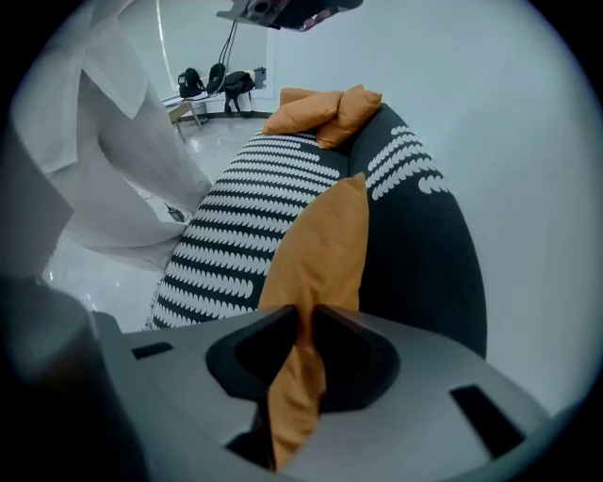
Give an estimate of the distance between the surface at (322,149) and the surface at (201,268). Measure in centimeters. Number only. Answer: 73.0
Find the difference in distance from the camera, the surface at (241,154) versus the surface at (213,291). Measure in centimeters. Number only. Answer: 25.8
depth of the surface at (321,130)
Measure in centimeters. Number only. Answer: 62.1
Give an estimate of the distance between the surface at (387,216) and the surface at (321,130). Measure in centimeters. Number only. Answer: 60.7
I need the actual distance from the surface at (241,154) to the surface at (210,261), not the on-screen one. Measure in centimeters. Number only. Answer: 51.4
Camera distance of the surface at (201,268)? Measure in centimeters. Number only. Answer: 34.8
depth of the surface at (387,216)
Measure in centimeters. Number only. Answer: 29.7
